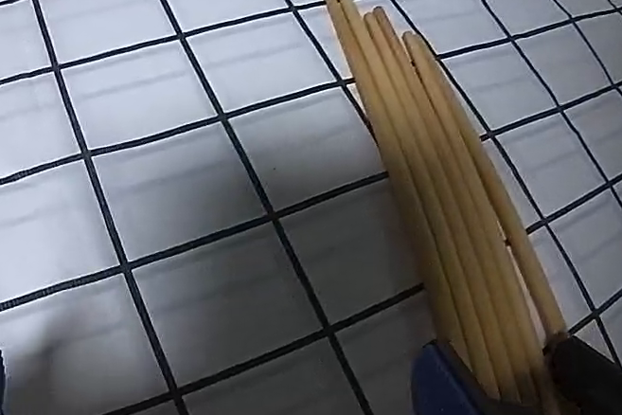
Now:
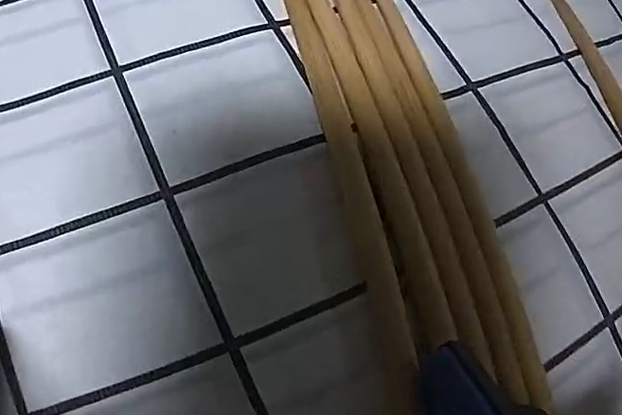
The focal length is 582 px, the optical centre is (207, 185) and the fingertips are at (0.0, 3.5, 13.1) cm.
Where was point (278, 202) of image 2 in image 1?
[355, 226]
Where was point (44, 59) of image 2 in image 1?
[159, 104]
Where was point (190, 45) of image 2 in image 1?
[278, 98]
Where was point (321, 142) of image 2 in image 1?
[385, 178]
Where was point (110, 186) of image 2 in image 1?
[226, 211]
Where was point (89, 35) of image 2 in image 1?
[195, 85]
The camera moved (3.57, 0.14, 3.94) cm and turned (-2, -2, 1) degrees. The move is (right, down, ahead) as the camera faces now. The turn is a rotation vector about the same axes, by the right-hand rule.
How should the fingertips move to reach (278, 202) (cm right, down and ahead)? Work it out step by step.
Same point in image 1: (355, 226)
Lens distortion: small
With the camera's turn undone = (355, 226) rotated by (2, 2, -1) degrees = (377, 203)
Disparity in x = 377 - 278 = 99 px
Pixels from centre = 377 - 207 = 170 px
Depth = (focal length * move right - pixels from centre * move ahead) / disparity = (582 * 3.57 - 170 * 3.94) / 99 = (2077.74 - 669.8) / 99 = 1407.94 / 99 = 14.2 cm
Right of the camera = (x - centre x) * depth / focal length = (278 - 207) * 14.2 / 582 = 1.7 cm
Down from the camera = (y - centre y) * depth / focal length = (202 - 185) * 14.2 / 582 = 0.4 cm
Offset = (right, down, depth) - fingertips = (1.7, 0.4, 14.2) - (0.0, 3.5, 13.1) = (1.7, -3.1, 1.1) cm
Between the fingers? no
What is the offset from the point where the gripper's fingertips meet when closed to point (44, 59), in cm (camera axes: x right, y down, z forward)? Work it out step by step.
Same point in image 1: (159, 104)
Lens distortion: small
With the camera's turn undone = (159, 104) rotated by (2, 2, -1) degrees = (178, 84)
Disparity in x = 178 - 44 = 134 px
Pixels from centre = 178 - 207 = -29 px
Depth = (focal length * move right - pixels from centre * move ahead) / disparity = (582 * 3.57 - (-29) * 3.94) / 134 = (2077.74 - (-114.26)) / 134 = 2192 / 134 = 16.4 cm
Right of the camera: about -4.8 cm
Down from the camera: about -3.7 cm
Offset = (right, down, depth) - fingertips = (-4.8, -3.7, 16.4) - (0.0, 3.5, 13.1) = (-4.8, -7.2, 3.3) cm
Between the fingers? no
